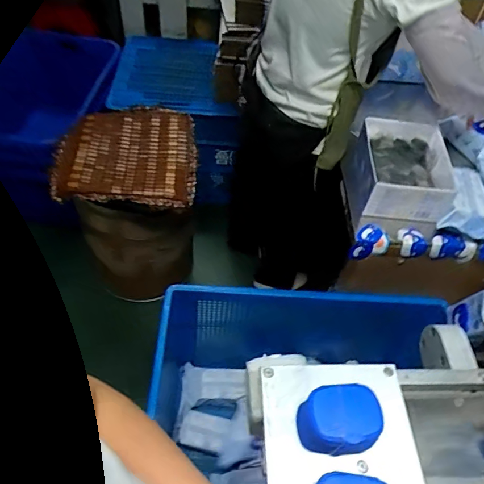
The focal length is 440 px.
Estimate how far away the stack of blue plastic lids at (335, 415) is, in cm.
51.7
